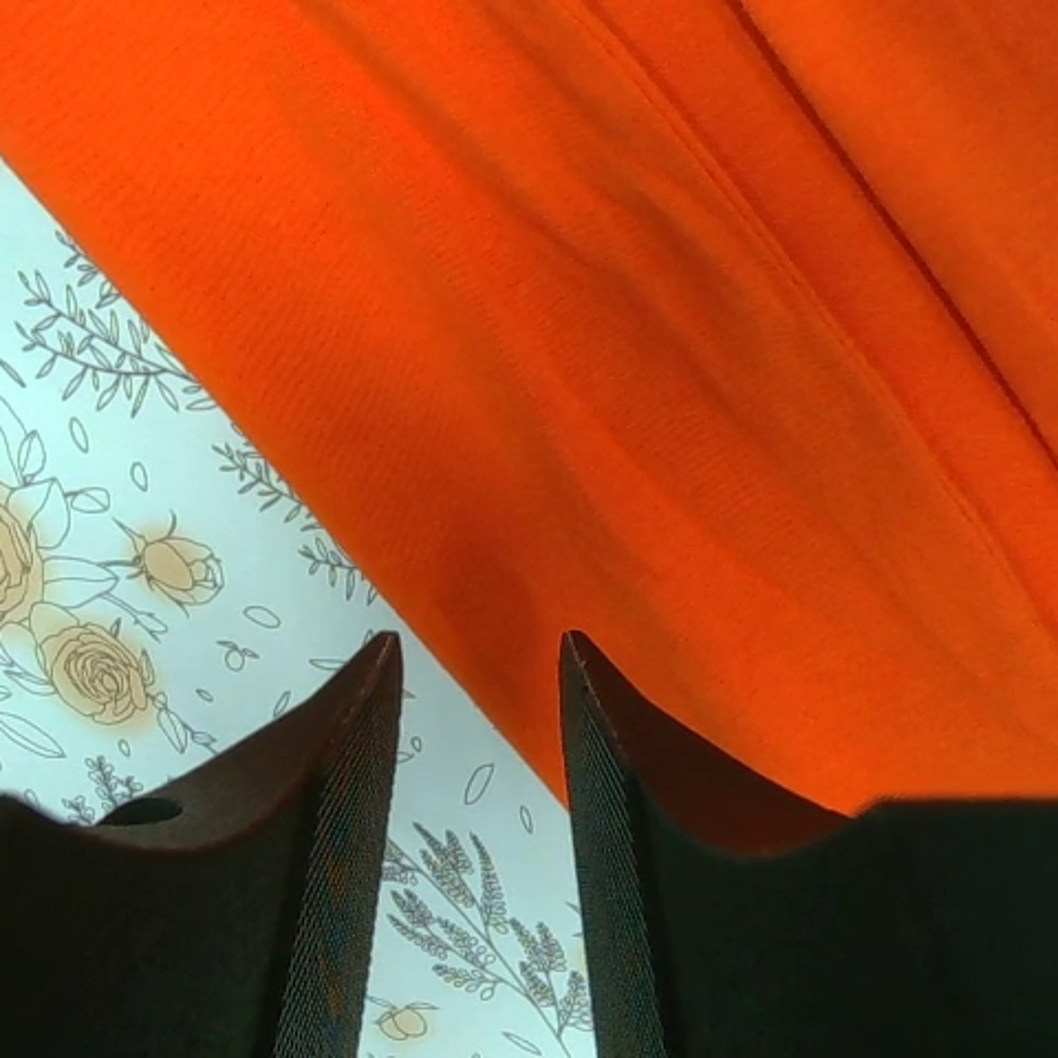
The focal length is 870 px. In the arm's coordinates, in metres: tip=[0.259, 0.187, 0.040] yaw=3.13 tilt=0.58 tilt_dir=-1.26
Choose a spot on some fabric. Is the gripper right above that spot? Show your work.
Fabric: pixel (728, 340)
Spot straight below the gripper: (502, 598)
Offset right in the picture ≈ 0.038 m
Offset up in the picture ≈ 0.051 m
Picture right, in the arm's axes = (cos(yaw), sin(yaw)) = (cos(3.13), sin(3.13)) = (-1.000, 0.012)
Picture up, in the arm's axes = (-sin(yaw), cos(yaw)) = (-0.012, -1.000)
Move = offset right · picture right + offset up · picture up = 0.038 · (-1.000, 0.012) + 0.051 · (-0.012, -1.000) = (-0.039, -0.051) m
Target = tip + move = (0.259, 0.187) + (-0.039, -0.051) = (0.220, 0.136) m
Distance to move = √((-0.039)² + (-0.051)²) = 0.064 m
Lined up (within 0.02 m)? 0.064 ≥ 0.02, so no
